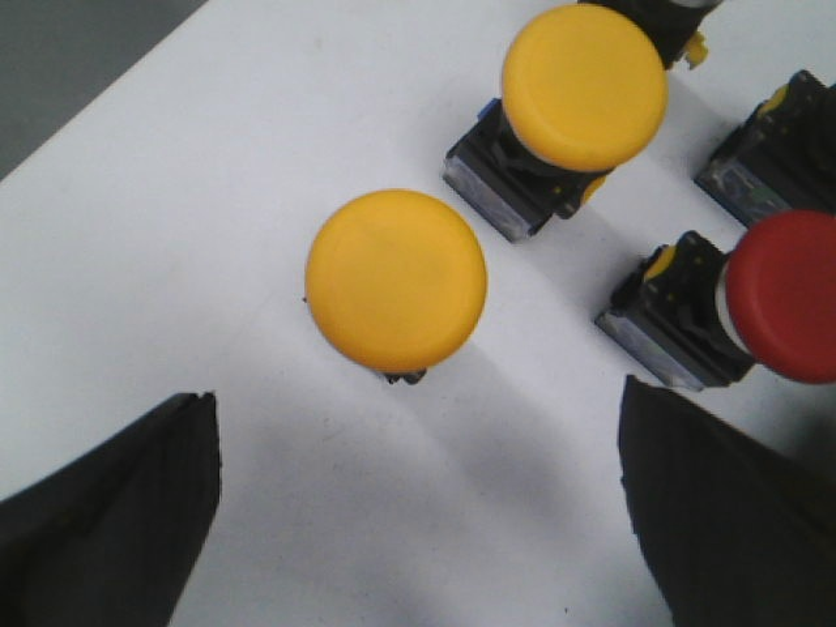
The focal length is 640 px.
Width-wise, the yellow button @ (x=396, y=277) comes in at 37 mm.
